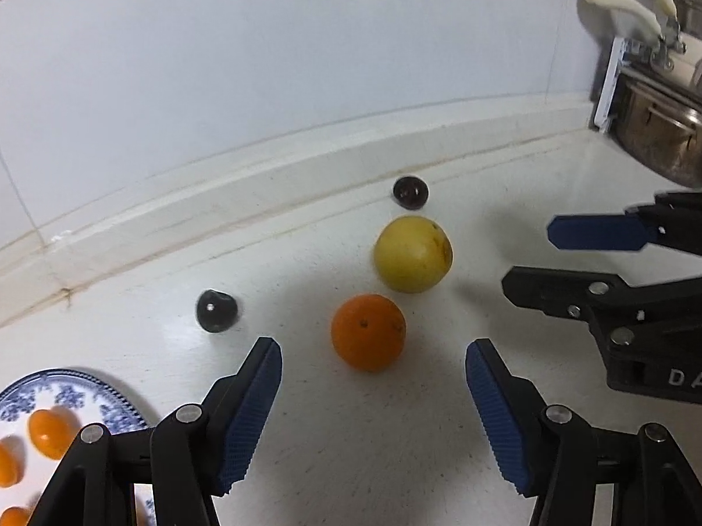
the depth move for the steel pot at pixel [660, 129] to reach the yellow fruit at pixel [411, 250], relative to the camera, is closer
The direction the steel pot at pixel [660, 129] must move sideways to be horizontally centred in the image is left.
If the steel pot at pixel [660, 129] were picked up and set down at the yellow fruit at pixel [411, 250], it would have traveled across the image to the left.
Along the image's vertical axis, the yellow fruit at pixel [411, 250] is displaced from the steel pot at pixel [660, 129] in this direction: down.
